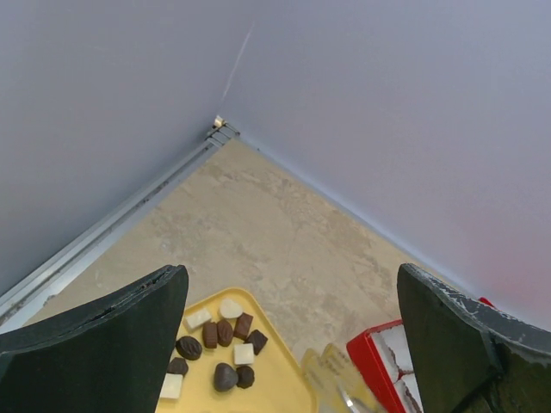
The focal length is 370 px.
<question>Give the 3D distance separating the spot at pixel (172, 310) and the spot at pixel (460, 279). Report lengths in m.</question>
<answer>Approx. 0.844 m</answer>
<question>Which object, the spot at pixel (172, 310) or the spot at pixel (405, 347), has more distance to the camera?</question>
<answer>The spot at pixel (405, 347)</answer>
<question>Which is nearest the camera out of the spot at pixel (97, 178) and the spot at pixel (29, 364)?</question>
<answer>The spot at pixel (29, 364)</answer>
<question>Judging from the image, how far is the spot at pixel (304, 383) from the spot at pixel (29, 364), in m?</question>
<answer>Approx. 0.516 m</answer>
<question>What's the camera depth reading for the spot at pixel (61, 338), in m?</question>
<answer>Approx. 0.079 m</answer>
<question>camera distance: the spot at pixel (304, 383) less than the spot at pixel (460, 279)? Write 1 for yes and 0 for no.</question>
<answer>1</answer>
